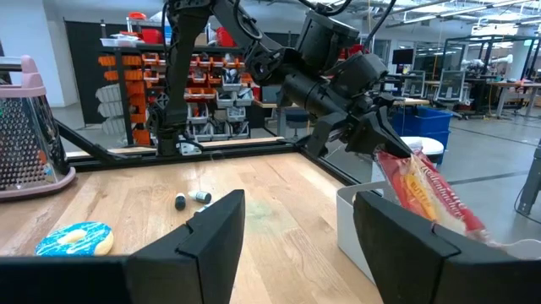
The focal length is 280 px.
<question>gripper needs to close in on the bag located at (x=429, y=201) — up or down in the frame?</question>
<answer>down</answer>
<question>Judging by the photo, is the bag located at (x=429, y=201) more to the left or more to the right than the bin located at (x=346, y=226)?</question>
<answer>right</answer>
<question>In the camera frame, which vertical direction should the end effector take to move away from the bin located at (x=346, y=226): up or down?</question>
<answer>up</answer>
